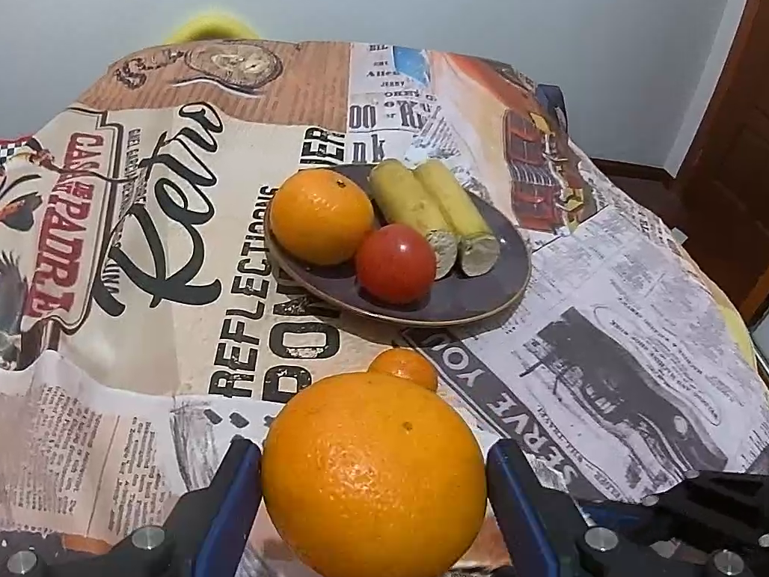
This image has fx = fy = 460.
From the image, the width of the red tomato is estimated at 4.8 cm.
Looking at the dark plate and the smaller orange at 403,362, what sits nearer the lens is the smaller orange.
